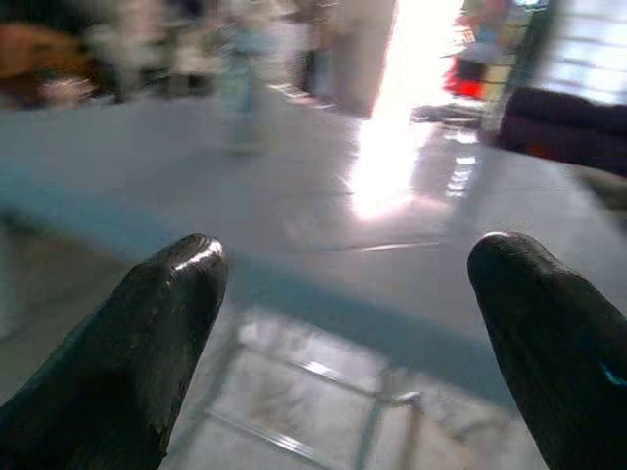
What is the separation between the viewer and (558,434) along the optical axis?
0.07 m

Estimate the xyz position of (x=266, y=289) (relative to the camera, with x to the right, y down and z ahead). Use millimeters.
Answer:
(-32, 38, 267)

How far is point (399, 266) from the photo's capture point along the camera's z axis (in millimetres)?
298

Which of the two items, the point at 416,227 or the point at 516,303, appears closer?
the point at 516,303

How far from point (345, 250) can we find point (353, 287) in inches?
1.99

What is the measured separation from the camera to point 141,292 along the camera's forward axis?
2.70 inches

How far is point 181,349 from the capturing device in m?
0.08

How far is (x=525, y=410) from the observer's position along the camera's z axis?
7.9cm

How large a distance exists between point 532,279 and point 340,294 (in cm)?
18.0

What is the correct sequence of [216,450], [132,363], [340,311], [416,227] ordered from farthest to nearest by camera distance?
[216,450], [416,227], [340,311], [132,363]

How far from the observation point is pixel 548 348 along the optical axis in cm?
7.2

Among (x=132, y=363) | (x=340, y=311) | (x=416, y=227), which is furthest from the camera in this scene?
(x=416, y=227)

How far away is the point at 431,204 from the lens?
0.45 meters

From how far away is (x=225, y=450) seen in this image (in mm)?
883

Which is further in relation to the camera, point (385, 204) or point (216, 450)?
point (216, 450)

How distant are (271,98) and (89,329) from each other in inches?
16.81

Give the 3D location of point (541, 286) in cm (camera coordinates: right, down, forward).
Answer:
(4.3, 1.0, 7.4)

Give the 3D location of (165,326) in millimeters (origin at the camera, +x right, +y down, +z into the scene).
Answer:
(-26, 16, 69)

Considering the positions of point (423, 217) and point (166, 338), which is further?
point (423, 217)

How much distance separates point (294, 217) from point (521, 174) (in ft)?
1.68

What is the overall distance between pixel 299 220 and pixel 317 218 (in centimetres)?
2.0

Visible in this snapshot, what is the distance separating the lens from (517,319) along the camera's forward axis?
3.16 inches

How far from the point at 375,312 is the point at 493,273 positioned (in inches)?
6.32
